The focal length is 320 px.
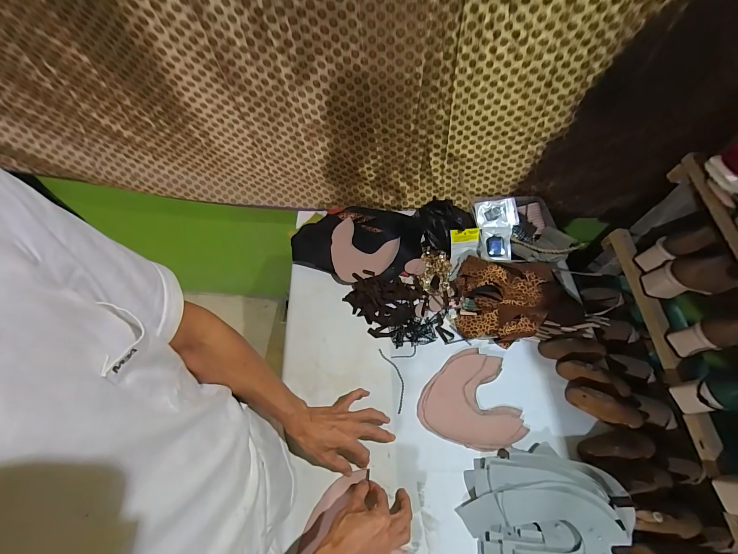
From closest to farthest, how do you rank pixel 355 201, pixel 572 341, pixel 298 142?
pixel 572 341 → pixel 298 142 → pixel 355 201

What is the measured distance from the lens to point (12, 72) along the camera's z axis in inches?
27.80

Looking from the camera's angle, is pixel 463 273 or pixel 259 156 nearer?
pixel 463 273

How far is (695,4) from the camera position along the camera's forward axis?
524mm

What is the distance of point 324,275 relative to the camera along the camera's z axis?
76.6cm

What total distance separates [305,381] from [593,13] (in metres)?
0.838

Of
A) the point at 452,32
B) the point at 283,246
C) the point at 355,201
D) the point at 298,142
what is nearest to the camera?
the point at 452,32

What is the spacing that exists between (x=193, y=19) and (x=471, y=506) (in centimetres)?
98.6

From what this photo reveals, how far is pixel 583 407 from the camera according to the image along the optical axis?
634mm

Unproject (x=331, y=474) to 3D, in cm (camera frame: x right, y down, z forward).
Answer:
(-6.7, 35.3, 57.2)

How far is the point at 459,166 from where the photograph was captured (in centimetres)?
85.5

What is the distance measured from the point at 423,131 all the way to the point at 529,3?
29.0 centimetres

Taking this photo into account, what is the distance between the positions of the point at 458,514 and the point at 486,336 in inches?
13.10

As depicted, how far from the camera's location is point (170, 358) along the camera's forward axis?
0.308 metres

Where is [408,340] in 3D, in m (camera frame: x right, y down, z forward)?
(0.086, 0.139, 0.701)

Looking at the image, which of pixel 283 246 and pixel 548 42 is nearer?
pixel 548 42

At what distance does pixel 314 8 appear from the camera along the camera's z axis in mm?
564

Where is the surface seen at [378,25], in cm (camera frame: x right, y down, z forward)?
(1.8, -46.2, 58.6)

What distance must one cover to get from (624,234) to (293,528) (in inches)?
34.84

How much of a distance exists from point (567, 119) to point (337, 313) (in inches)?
26.66

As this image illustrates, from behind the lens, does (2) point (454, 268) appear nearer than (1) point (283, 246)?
Yes

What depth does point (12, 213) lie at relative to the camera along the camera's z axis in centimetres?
19.4

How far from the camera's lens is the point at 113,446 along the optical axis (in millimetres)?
195
